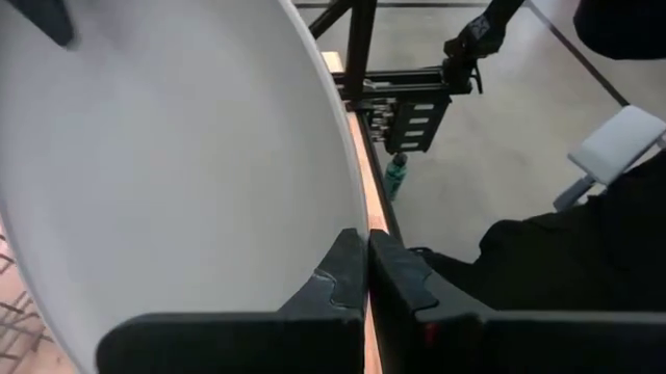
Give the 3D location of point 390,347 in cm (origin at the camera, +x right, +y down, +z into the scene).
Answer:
(1.3, 3.6, 7.7)

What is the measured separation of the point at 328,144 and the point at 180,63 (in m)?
0.074

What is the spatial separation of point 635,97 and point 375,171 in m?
2.829

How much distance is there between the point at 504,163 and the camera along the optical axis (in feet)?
6.313

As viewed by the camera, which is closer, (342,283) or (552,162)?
(342,283)

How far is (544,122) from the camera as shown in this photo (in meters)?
2.181

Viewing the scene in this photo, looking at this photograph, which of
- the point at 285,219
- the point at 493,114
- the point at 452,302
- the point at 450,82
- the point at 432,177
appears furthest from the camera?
the point at 493,114

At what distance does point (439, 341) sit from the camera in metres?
0.049

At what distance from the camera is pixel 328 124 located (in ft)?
0.367

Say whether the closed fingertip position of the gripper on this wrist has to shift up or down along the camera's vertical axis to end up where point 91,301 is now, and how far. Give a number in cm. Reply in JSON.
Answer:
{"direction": "down", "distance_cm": 4.0}

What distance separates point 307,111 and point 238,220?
6.2 centimetres

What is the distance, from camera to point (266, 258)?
0.145 meters

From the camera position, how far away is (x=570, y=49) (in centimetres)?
277.8

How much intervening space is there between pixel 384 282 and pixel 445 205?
1733mm

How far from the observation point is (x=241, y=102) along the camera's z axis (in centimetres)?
13.1

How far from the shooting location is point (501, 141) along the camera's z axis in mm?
2030

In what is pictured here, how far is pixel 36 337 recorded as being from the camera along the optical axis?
0.430 m

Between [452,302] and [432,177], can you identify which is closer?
[452,302]

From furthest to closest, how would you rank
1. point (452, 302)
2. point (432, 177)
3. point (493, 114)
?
point (493, 114)
point (432, 177)
point (452, 302)

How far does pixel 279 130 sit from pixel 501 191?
6.256 ft

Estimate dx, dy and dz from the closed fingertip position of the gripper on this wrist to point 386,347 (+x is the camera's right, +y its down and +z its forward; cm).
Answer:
(0.2, 1.8, -3.0)

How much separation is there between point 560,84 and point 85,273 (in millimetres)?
3010

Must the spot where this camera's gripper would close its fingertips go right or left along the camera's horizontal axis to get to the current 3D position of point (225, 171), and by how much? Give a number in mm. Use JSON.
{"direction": "left", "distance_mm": 58}

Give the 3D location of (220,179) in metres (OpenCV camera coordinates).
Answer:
(-0.051, -0.005, 0.148)

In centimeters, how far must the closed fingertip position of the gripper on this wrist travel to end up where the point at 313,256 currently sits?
2.8

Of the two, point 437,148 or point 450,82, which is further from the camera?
point 437,148

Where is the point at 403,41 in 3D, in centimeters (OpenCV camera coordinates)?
(49.1, -108.9, 244.3)
